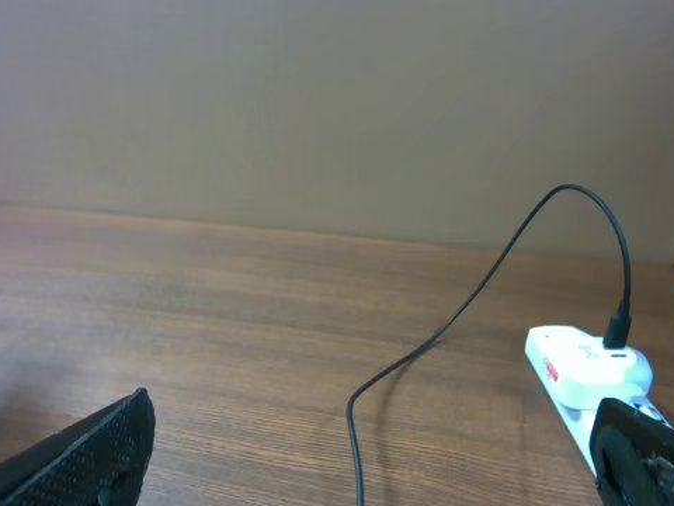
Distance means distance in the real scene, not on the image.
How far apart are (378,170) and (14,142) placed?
54.9 centimetres

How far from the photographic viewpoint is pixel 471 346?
16.31 inches

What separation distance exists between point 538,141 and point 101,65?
575mm

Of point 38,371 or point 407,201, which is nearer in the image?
point 38,371

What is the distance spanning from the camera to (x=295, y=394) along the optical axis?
365mm

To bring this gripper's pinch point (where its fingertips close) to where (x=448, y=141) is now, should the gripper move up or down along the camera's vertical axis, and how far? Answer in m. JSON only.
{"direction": "up", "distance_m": 0.175}

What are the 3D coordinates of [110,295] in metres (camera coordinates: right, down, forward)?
(-0.240, 0.046, 0.504)

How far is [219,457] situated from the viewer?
31.3 centimetres

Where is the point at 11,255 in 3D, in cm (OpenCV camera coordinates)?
(-40.1, 0.2, 59.4)

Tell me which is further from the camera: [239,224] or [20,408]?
[239,224]

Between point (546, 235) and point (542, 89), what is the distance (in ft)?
0.611

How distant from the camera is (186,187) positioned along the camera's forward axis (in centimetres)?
67.8

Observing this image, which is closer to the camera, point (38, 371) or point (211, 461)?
point (211, 461)

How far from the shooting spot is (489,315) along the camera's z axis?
0.460 metres

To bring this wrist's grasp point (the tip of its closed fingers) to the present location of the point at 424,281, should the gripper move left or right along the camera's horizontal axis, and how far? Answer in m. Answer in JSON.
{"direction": "right", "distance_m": 0.096}

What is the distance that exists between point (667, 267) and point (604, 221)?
0.339 ft

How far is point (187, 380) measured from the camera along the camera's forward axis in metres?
0.382

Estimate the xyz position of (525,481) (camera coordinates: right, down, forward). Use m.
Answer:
(0.123, 0.149, 0.287)

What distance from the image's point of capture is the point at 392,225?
0.627 metres

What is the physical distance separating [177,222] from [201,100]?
0.182m

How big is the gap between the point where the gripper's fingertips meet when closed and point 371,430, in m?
0.254

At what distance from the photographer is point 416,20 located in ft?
1.678

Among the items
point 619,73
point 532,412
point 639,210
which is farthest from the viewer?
point 639,210

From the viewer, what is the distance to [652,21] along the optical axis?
0.455 m

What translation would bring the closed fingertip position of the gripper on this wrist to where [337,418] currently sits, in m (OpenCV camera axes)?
(-0.006, 0.088, 0.246)

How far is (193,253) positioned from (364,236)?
0.748 ft

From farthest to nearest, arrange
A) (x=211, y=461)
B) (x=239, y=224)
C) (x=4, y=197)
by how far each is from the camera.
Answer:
(x=4, y=197), (x=239, y=224), (x=211, y=461)
